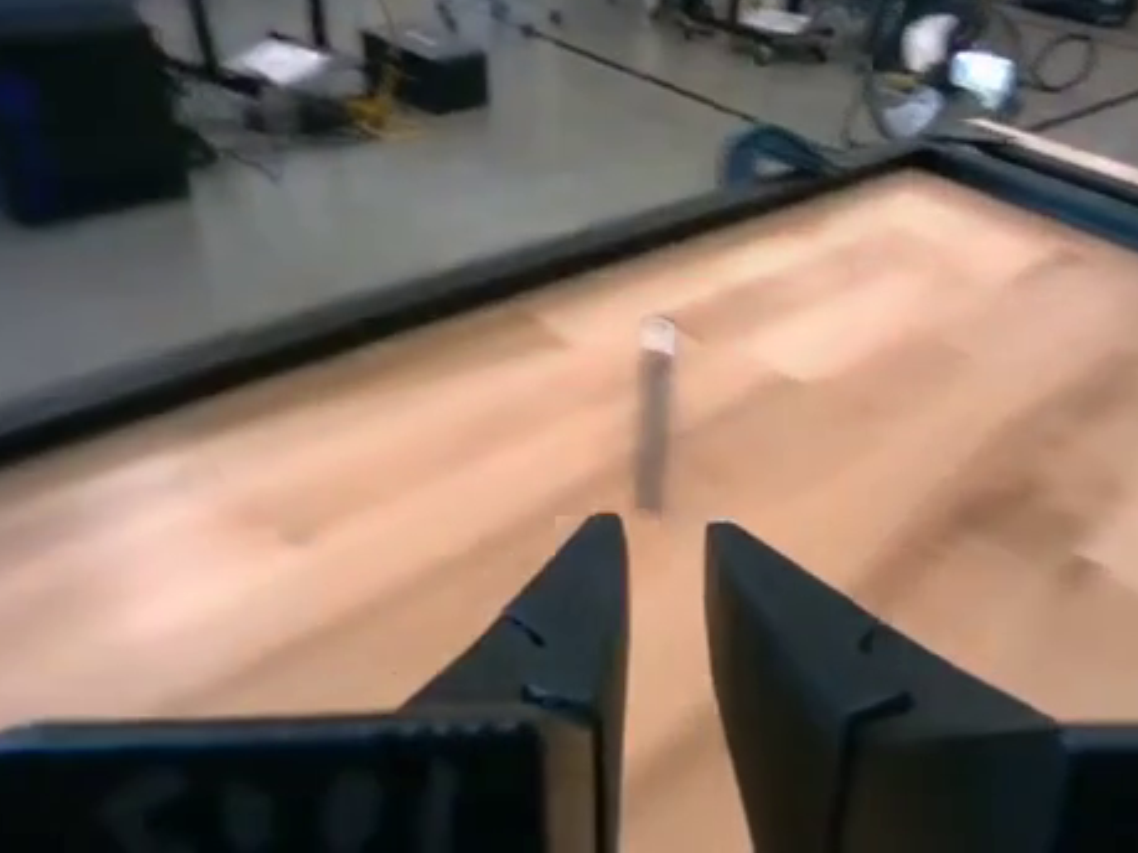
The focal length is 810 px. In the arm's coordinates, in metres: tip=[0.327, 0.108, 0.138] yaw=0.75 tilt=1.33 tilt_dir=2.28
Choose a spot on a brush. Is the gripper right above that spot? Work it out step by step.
Brush: at (653, 432)
Where the gripper would land: below the image
Gap right in the image ≈ 0.027 m
Gap up in the image ≈ 0.196 m
Image right, in the arm's axes = (cos(yaw), sin(yaw)) = (cos(0.75), sin(0.75)) = (0.732, 0.682)
Image up, in the arm's axes = (-sin(yaw), cos(yaw)) = (-0.682, 0.732)
Move = gap right · image right + gap up · image up = 0.027 · (0.732, 0.682) + 0.196 · (-0.682, 0.732) = (-0.114, 0.162) m
New position = tip + move = (0.327, 0.108) + (-0.114, 0.162) = (0.213, 0.270) m
Length of the move = √((-0.114)² + 0.162²) = 0.198 m
Lined up (within 0.02 m)? 0.198 ≥ 0.02, so no
